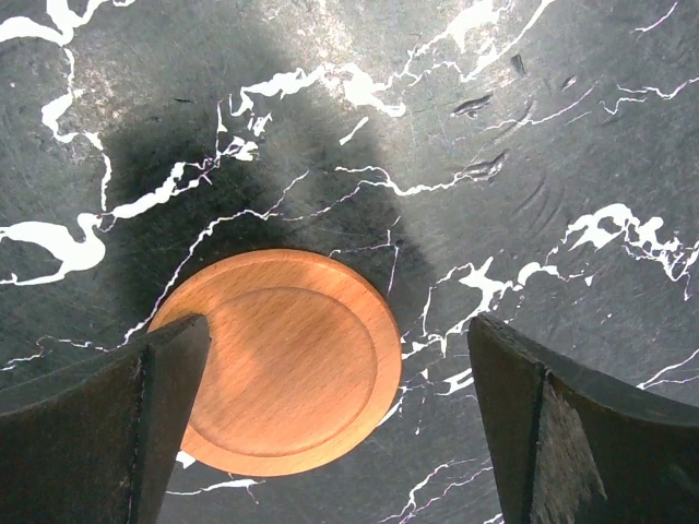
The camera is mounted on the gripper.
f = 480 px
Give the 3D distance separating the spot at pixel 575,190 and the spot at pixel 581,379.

roughly 10.1 centimeters

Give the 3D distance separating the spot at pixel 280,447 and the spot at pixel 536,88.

roughly 14.7 centimeters

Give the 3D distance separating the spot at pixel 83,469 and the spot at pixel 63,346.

roughly 8.4 centimeters

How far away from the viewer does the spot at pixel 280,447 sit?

roughly 16.2 centimeters

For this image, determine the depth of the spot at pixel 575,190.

roughly 17.0 centimeters

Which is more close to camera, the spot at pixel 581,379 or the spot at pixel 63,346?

the spot at pixel 581,379

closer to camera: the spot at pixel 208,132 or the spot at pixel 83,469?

the spot at pixel 83,469

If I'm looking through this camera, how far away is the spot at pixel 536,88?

roughly 15.3 centimeters

